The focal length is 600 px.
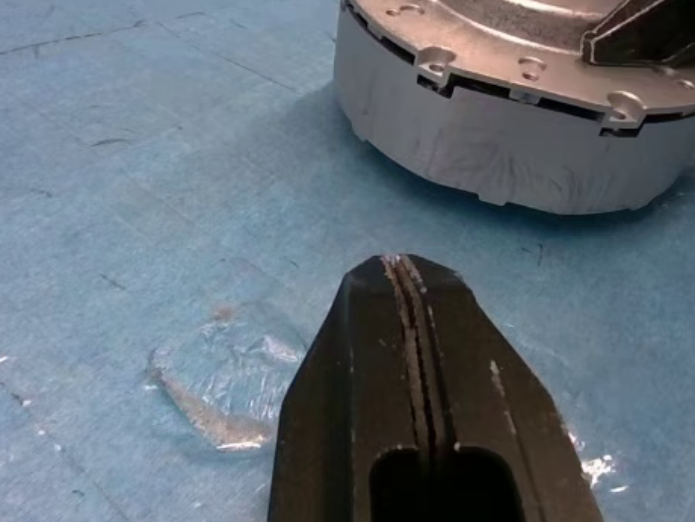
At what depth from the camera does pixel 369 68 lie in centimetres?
12.8

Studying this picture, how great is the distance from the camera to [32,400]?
0.094m

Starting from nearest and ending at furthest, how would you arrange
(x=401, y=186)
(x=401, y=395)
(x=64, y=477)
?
(x=401, y=395) < (x=64, y=477) < (x=401, y=186)

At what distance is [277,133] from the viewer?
5.99 inches

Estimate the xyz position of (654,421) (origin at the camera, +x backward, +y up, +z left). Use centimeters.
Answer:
(-10.2, -2.7, -5.3)

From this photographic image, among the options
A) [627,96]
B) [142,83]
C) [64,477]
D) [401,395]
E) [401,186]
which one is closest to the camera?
[401,395]

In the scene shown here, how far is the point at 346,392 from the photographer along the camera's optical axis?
6.5cm

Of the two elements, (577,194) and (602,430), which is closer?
(602,430)

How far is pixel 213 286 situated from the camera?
11.4 cm

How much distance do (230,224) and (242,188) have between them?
12mm

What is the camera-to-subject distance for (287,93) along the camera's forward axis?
6.55 inches

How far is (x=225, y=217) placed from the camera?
128 mm

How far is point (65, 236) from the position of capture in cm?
11.9

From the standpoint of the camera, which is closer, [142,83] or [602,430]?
[602,430]

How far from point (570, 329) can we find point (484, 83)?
51 mm

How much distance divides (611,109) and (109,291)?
0.099m

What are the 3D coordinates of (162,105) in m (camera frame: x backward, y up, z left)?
(-0.156, 0.041, 0.049)

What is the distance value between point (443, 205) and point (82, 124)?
0.091 meters

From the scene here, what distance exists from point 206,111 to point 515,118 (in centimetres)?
8.2

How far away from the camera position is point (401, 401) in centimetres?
6.4

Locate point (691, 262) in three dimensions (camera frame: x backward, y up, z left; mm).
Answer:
(-133, 0, -77)

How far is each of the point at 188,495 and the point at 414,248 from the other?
2.61 inches

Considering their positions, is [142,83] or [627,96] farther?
[142,83]
